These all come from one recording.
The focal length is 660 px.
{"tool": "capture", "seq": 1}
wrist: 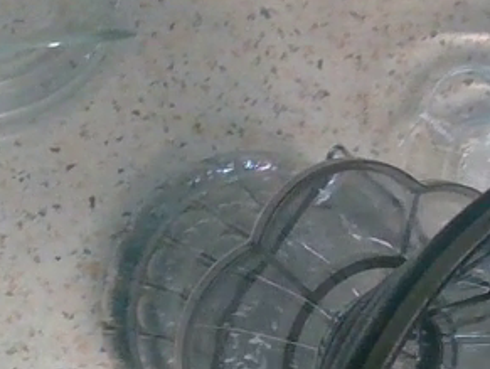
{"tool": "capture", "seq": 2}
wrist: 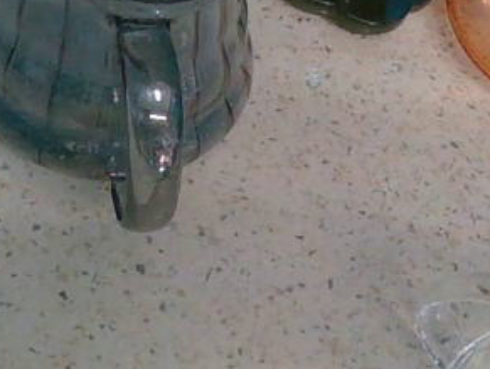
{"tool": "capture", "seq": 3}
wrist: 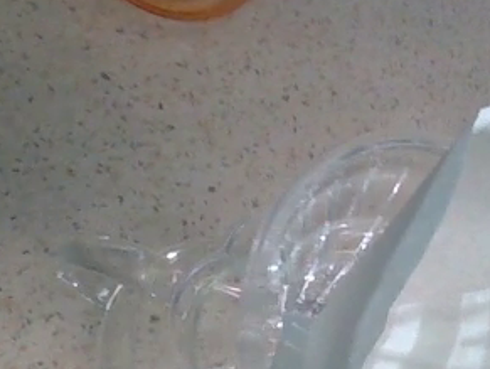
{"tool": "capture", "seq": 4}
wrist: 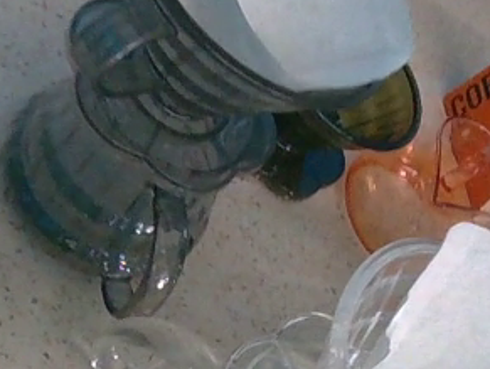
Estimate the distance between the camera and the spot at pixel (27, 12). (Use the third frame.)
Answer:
323 mm
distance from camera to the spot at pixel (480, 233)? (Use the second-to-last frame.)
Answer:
173 mm
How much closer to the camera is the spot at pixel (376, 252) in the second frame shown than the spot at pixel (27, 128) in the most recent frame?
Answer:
47 mm
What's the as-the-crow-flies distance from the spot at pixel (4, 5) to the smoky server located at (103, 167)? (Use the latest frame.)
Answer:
151 mm
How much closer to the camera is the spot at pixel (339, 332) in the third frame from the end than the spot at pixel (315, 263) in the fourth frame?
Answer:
169 mm
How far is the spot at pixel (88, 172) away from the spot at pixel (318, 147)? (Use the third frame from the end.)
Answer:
100 mm
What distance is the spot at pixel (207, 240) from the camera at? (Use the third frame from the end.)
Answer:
250 mm
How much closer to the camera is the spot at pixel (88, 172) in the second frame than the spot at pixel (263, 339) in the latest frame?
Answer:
136 mm
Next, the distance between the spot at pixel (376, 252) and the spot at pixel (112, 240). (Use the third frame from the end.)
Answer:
105 mm
